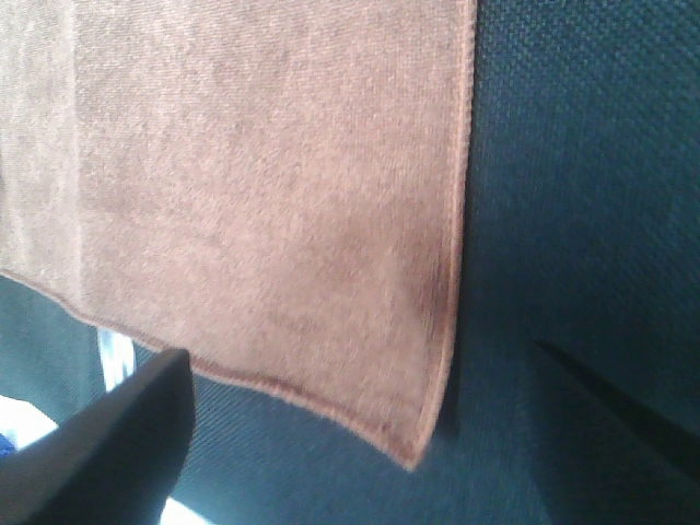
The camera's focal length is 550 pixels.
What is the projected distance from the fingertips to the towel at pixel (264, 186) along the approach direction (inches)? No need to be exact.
3
